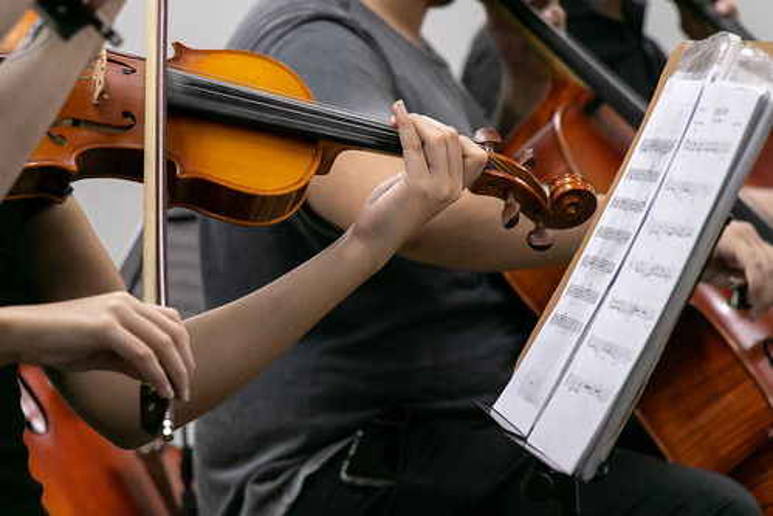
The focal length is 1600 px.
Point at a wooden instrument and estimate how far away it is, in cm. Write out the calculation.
Location: (247, 141)
Edges: (61, 118), (590, 188)
Size in the image = sqrt((590 - 61)^2 + (188 - 118)^2) = 534 px
Physical size ≈ 44.0 cm
Depth = focal length * physical size / size in the image = 1600 * 44.0 / 534 = 131.8 cm
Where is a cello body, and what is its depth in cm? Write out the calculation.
Location: (82, 460)
Edges: (20, 375), (163, 515)
Size in the image = sqrt((163 - 20)^2 + (515 - 375)^2) = 200 px
Physical size ≈ 21.2 cm
Depth = focal length * physical size / size in the image = 1600 * 21.2 / 200 = 169.6 cm
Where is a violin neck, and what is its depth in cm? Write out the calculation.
Location: (276, 112)
Edges: (168, 87), (400, 146)
Size in the image = sqrt((400 - 168)^2 + (146 - 87)^2) = 239 px
Physical size ≈ 20.0 cm
Depth = focal length * physical size / size in the image = 1600 * 20.0 / 239 = 133.9 cm
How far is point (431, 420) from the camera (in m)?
1.565
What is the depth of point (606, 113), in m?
1.913
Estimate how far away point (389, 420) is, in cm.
154.2
